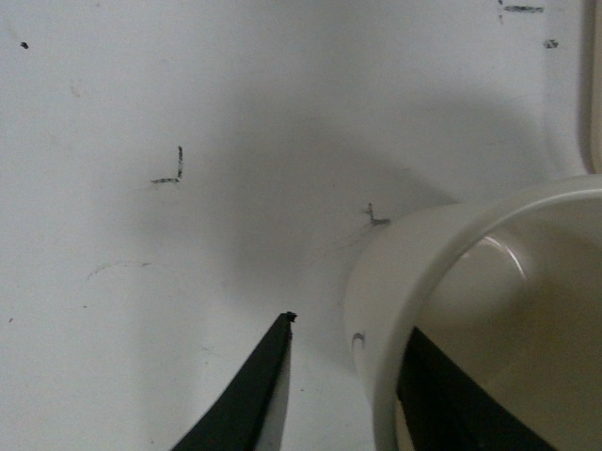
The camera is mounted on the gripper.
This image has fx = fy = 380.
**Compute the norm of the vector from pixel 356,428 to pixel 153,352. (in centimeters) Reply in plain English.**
Close to 9.1 centimeters.

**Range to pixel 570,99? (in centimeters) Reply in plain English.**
About 16.0 centimeters.

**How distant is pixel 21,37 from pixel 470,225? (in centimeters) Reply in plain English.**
Estimated: 18.6 centimeters.

